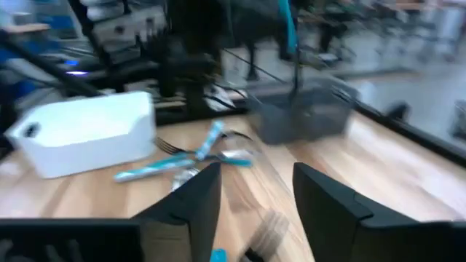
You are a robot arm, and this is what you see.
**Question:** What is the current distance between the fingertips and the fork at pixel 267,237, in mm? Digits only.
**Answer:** 185

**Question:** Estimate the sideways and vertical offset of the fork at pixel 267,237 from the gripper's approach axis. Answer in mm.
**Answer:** 23 right, 147 down

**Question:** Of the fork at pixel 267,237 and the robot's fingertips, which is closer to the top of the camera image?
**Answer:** the robot's fingertips

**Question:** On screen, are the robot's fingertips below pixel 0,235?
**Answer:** no

